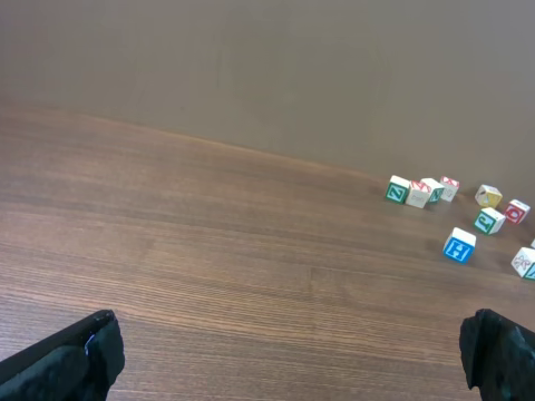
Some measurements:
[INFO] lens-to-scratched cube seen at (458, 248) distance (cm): 46.0
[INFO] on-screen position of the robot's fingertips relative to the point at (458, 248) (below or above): below
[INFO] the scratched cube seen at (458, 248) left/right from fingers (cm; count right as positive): 20.5
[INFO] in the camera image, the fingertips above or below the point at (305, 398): above
